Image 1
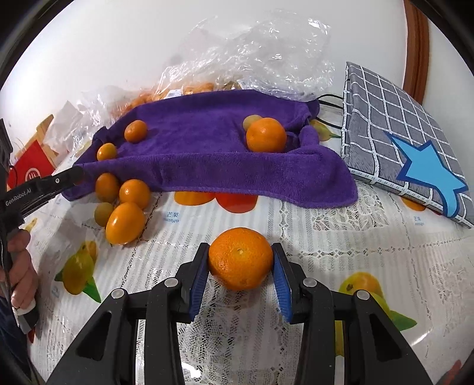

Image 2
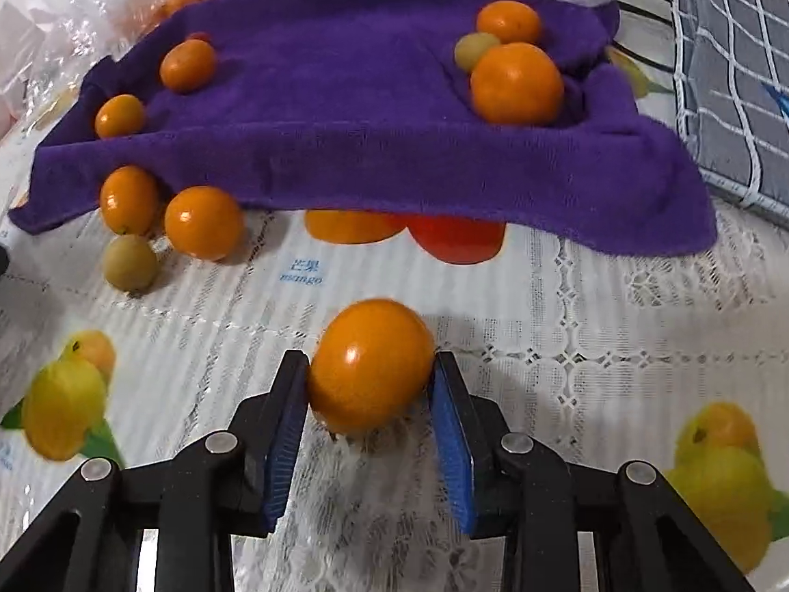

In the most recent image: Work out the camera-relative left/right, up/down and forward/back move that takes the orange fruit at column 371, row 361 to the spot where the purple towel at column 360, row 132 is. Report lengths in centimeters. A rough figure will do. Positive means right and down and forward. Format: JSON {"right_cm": 0, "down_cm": -7, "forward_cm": 5}
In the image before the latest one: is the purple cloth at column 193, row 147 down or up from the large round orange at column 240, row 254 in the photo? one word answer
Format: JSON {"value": "up"}
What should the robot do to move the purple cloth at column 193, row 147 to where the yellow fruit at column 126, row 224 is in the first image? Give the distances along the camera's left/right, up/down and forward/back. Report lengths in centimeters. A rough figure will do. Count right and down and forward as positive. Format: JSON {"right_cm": -3, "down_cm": 9, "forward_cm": -9}
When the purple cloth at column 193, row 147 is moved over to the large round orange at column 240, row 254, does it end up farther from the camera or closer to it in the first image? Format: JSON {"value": "closer"}
